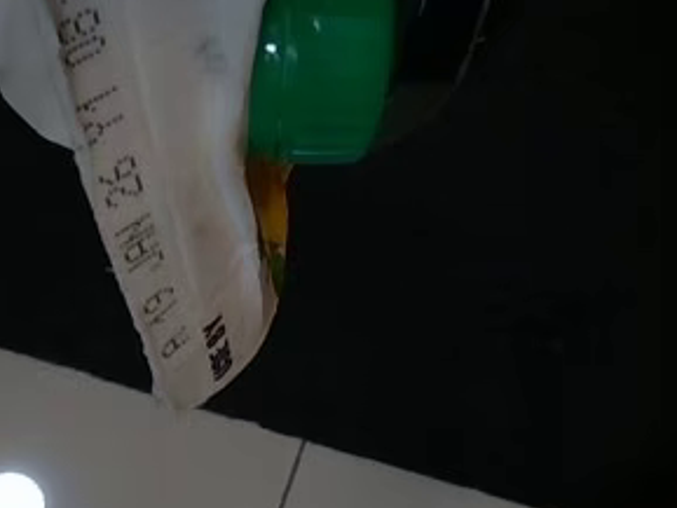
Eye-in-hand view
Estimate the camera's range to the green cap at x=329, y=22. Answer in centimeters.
Roughly 7.7 cm
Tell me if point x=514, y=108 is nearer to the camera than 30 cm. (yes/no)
No
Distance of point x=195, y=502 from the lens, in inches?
Roughly 27.3 in
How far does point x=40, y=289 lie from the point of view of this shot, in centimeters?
Roughly 64.1 cm
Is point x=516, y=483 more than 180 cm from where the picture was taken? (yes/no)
No
